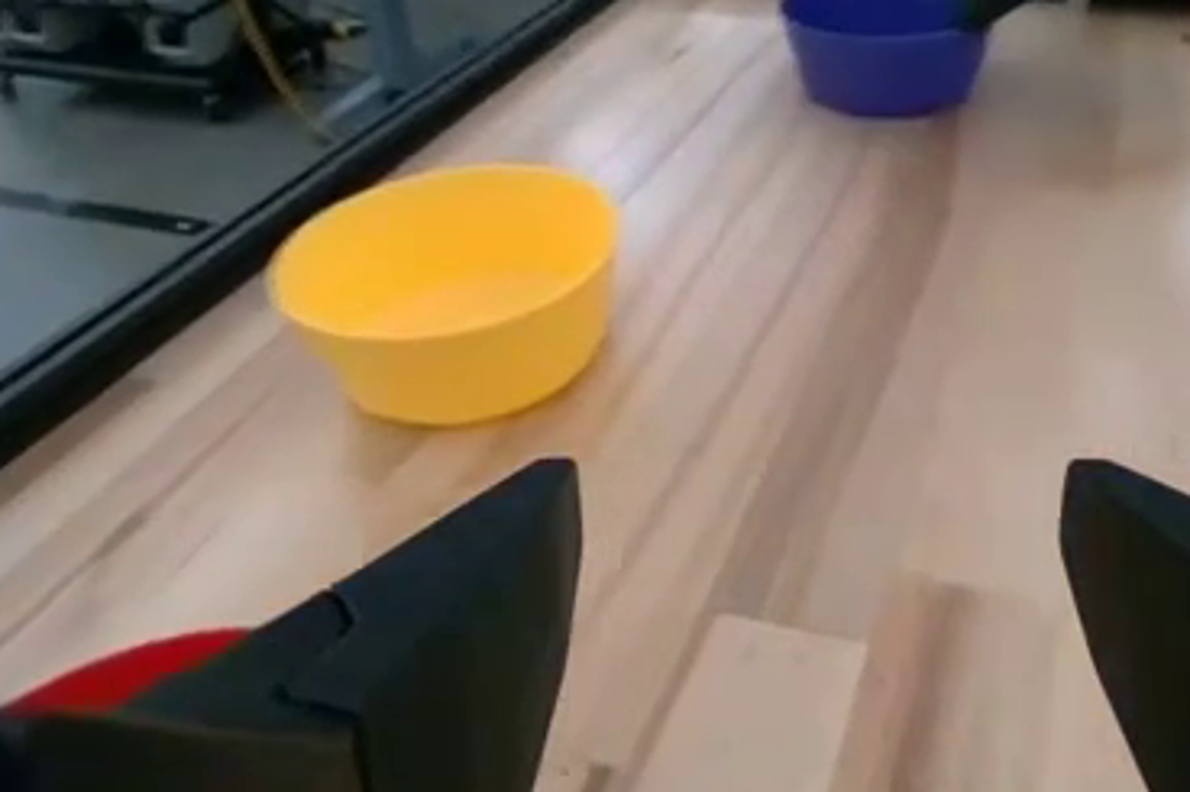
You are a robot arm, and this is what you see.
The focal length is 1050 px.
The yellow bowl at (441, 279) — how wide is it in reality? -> 10.8 centimeters
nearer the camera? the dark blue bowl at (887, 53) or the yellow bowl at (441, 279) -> the yellow bowl
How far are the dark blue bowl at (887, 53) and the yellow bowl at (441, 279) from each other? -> 25.5 centimeters
